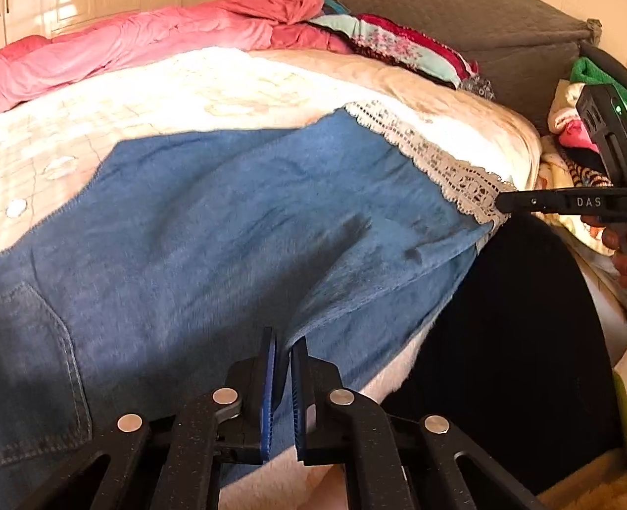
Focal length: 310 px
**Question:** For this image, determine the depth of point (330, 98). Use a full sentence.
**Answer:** From where the picture was taken, point (330, 98) is about 16.6 inches away.

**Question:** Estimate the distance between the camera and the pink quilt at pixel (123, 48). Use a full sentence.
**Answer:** The range from the camera to the pink quilt at pixel (123, 48) is 22.0 inches.

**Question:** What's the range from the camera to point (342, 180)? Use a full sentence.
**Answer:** The range from the camera to point (342, 180) is 9.1 inches.

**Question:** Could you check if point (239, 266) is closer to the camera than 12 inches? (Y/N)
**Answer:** Y

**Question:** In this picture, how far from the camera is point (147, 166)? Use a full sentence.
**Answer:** Measured from the camera, point (147, 166) is 7.7 inches away.

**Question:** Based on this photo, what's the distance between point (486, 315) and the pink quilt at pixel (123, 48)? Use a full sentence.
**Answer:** Point (486, 315) and the pink quilt at pixel (123, 48) sit about 36.8 inches from each other.

